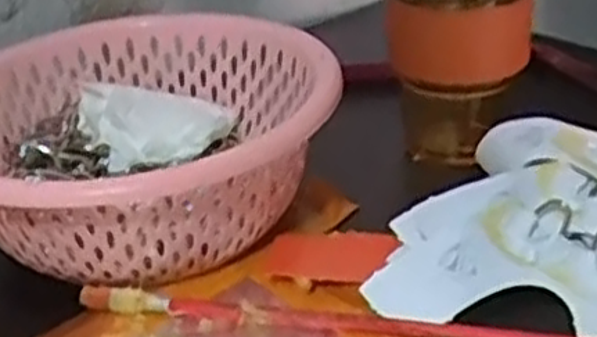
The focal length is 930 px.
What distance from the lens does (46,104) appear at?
1.909ft

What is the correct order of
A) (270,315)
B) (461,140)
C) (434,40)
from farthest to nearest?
(461,140), (434,40), (270,315)

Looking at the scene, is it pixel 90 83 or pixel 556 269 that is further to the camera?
pixel 90 83

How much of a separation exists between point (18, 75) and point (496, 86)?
287 millimetres

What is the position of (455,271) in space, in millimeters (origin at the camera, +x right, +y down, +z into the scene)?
(76, 50, 451)

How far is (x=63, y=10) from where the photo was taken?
2.120 feet

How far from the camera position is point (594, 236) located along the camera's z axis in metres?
0.47

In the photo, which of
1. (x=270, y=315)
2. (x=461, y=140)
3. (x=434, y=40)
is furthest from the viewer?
(x=461, y=140)

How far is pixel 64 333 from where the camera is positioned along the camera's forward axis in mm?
452

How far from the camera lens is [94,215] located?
17.06 inches

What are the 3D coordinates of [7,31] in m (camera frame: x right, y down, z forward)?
(-0.198, -0.093, 0.627)

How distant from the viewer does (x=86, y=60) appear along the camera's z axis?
0.59m

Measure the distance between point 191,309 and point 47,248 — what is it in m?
0.08

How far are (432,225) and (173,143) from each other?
0.556 ft

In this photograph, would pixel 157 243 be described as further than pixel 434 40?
No

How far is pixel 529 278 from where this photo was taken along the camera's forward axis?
0.45 meters

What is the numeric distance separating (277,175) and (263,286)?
0.06 metres

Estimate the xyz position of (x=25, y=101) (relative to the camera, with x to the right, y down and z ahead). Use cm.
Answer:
(-16.9, -4.1, 57.1)

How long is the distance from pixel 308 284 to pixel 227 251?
48 millimetres

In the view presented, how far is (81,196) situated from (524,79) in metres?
0.38

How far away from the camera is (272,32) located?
56.8 centimetres

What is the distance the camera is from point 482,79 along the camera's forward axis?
53.3 cm

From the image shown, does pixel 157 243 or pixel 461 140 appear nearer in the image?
pixel 157 243
